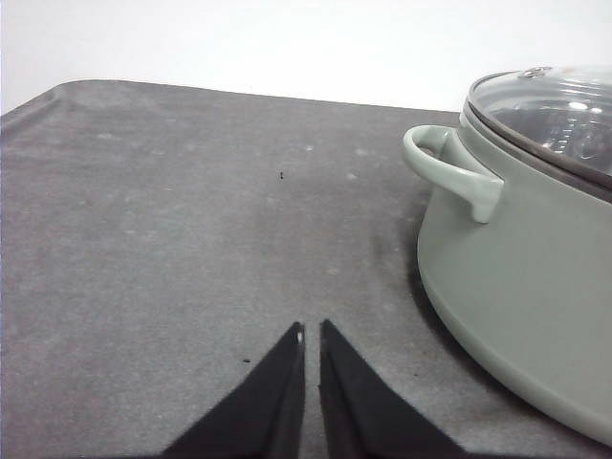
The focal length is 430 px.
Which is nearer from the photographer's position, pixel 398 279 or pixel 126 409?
pixel 126 409

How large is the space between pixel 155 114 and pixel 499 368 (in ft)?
1.725

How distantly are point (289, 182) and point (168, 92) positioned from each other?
0.335m

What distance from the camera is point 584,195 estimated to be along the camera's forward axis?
0.179 meters

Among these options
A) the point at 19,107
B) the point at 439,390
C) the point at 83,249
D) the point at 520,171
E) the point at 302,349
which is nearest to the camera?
the point at 302,349

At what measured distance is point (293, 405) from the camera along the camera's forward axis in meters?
0.083

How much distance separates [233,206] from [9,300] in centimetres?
18.8

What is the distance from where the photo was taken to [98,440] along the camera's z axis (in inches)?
8.31

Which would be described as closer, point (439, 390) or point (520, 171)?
point (520, 171)

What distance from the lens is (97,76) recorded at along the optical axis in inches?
27.03

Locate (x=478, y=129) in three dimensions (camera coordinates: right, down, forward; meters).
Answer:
(0.086, -0.053, 0.233)

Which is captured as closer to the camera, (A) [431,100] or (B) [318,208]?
(B) [318,208]

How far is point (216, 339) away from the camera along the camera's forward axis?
0.271m

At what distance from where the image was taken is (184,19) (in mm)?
642

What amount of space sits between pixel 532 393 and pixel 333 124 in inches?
18.57

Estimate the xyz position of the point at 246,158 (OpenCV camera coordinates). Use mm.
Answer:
(-83, -81, 499)

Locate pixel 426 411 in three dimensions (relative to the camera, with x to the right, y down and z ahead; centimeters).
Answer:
(6.0, 10.1, 24.2)

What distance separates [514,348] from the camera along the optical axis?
0.220 metres

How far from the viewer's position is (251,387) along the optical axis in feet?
0.243

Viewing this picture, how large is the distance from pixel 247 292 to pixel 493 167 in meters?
0.184

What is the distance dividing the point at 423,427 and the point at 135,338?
0.243m

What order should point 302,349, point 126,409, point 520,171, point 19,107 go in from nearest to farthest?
point 302,349, point 520,171, point 126,409, point 19,107

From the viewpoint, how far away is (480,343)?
239 millimetres
